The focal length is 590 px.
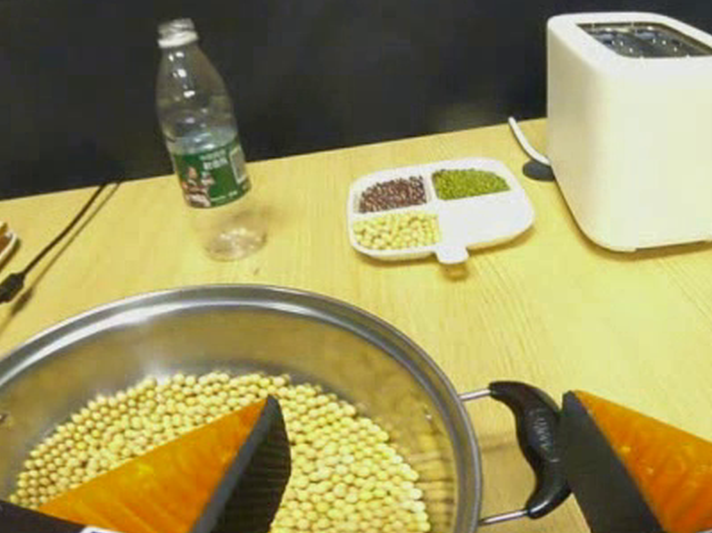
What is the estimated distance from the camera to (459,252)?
42.6 centimetres

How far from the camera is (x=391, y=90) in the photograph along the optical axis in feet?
2.306

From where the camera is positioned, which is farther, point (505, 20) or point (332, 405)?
point (505, 20)

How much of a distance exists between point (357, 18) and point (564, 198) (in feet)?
1.207

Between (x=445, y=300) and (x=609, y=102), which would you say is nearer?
(x=609, y=102)

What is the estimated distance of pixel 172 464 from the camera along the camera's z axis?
0.125m

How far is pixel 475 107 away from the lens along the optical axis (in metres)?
0.725

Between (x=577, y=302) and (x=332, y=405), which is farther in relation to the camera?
(x=577, y=302)

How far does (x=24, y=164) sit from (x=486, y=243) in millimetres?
681

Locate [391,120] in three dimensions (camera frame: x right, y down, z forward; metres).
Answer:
(0.046, -0.218, 0.731)

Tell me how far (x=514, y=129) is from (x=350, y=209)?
245 millimetres

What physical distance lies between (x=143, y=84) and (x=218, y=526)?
2.292ft

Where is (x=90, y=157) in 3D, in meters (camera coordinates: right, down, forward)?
(-0.380, -0.157, 0.735)

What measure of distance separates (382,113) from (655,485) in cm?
68.4

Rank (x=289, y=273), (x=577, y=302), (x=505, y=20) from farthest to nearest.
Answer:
1. (x=505, y=20)
2. (x=289, y=273)
3. (x=577, y=302)

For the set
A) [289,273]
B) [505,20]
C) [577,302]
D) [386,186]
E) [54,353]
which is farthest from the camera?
[505,20]

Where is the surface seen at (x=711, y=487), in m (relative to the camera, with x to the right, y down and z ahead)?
(0.070, 0.057, 0.094)

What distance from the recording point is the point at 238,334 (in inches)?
12.60

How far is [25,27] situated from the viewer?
607 millimetres

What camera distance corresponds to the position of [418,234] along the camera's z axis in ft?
1.506

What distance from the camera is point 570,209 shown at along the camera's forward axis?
0.476m

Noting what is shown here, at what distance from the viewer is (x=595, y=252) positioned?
41.9cm

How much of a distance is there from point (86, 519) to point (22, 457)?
23.2cm
